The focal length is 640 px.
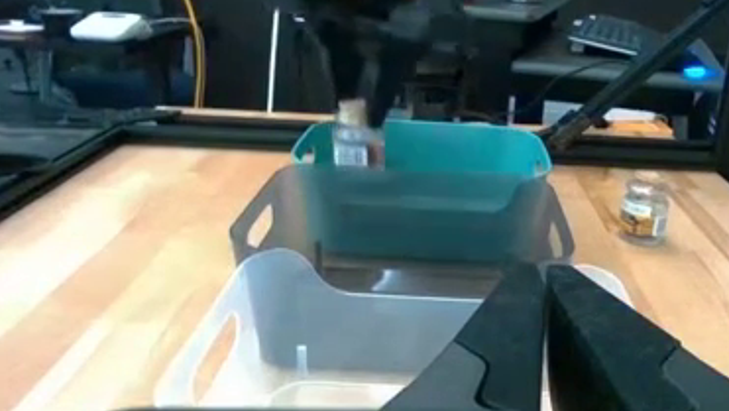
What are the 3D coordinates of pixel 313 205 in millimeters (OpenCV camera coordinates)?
(-38, 0, 511)

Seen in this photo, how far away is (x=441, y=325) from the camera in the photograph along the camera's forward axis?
1.238ft

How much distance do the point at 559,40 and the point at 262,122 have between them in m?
0.65

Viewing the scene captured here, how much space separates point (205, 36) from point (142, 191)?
210.9 centimetres

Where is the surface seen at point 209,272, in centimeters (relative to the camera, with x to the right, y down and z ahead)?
(-11.4, 5.0, 50.8)

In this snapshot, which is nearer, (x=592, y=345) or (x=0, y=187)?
(x=592, y=345)

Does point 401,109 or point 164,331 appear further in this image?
point 401,109

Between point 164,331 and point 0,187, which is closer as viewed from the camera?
point 164,331

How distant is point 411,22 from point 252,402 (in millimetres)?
256

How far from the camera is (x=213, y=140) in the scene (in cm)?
80.3

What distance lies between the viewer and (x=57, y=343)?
426 mm

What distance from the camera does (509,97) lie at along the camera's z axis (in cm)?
109.2

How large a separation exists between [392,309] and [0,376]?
222 mm

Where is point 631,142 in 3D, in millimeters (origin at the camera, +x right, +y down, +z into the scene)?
(347, -82, 784)

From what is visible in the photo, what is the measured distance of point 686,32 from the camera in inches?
27.10

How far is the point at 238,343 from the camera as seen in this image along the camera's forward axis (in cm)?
41.4

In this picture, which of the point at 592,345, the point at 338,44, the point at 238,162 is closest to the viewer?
the point at 592,345

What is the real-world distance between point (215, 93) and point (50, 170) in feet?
6.91

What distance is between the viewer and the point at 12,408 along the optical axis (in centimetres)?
37.1

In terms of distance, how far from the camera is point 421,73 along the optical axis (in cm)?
72.7

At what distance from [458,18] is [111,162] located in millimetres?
459

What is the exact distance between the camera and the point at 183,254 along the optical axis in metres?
0.53

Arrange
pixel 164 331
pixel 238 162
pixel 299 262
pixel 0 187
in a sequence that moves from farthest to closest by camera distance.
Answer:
pixel 238 162 > pixel 0 187 > pixel 164 331 > pixel 299 262
